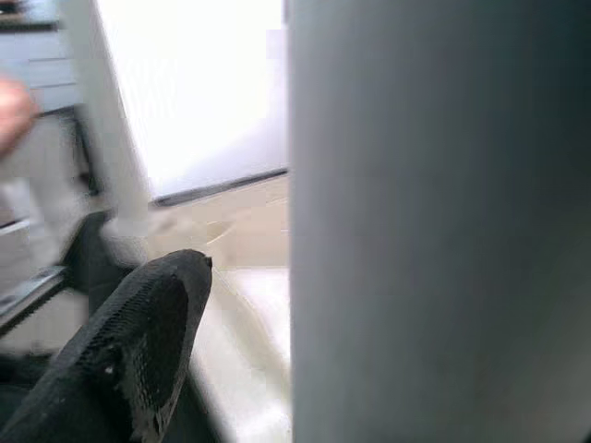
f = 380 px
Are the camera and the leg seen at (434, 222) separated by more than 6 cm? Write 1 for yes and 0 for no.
0
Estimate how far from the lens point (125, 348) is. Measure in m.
0.061 m
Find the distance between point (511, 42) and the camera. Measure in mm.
57 mm
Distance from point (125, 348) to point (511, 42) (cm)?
7.7 cm
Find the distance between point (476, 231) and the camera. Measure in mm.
47 mm
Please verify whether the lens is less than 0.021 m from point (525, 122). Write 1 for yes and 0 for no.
0
